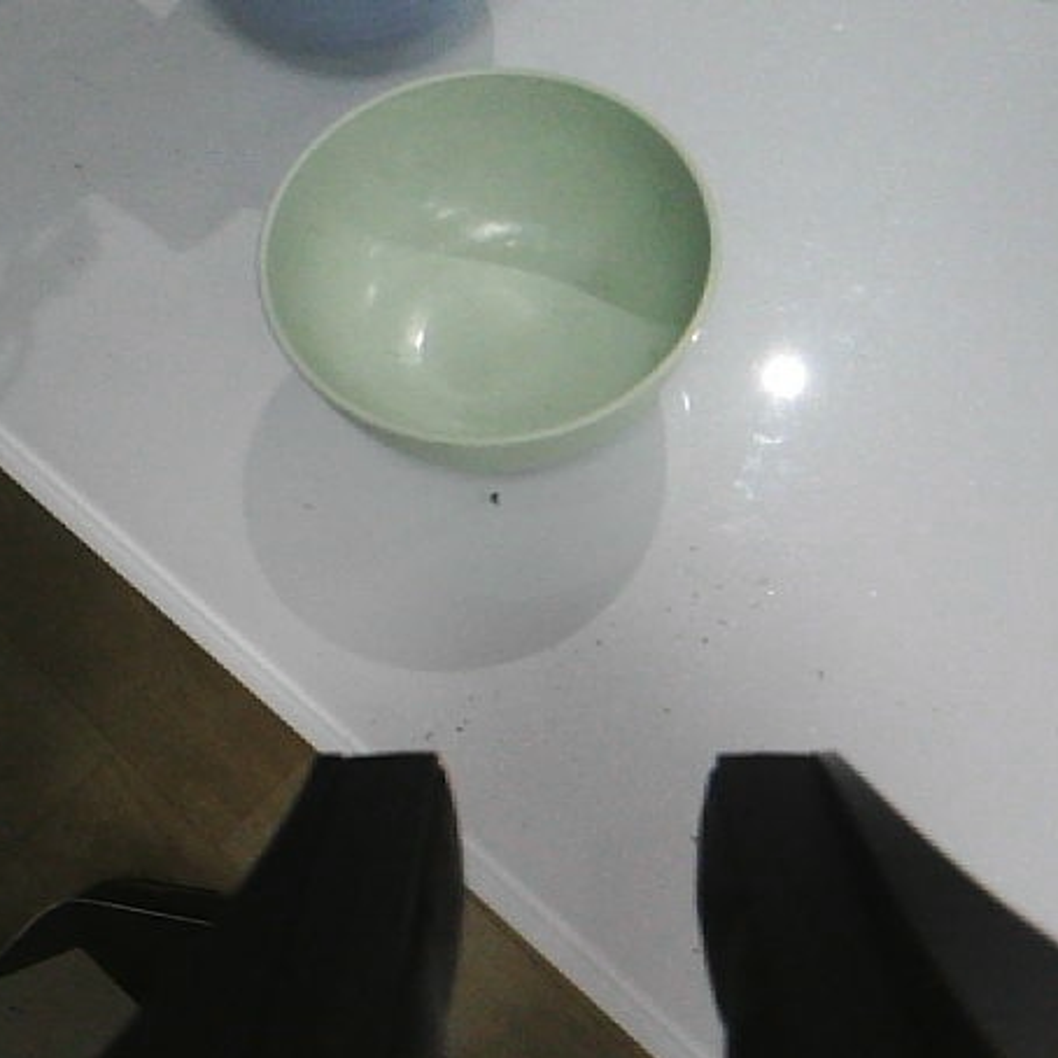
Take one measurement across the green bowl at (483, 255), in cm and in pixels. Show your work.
Actual size ≈ 12.7 cm
Edges: (305, 154), (665, 365)
Size in the image = sqrt((665 - 305)^2 + (365 - 154)^2) = 417 px
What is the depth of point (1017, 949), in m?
0.08
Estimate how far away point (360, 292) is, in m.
0.37
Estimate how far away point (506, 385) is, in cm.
38.3
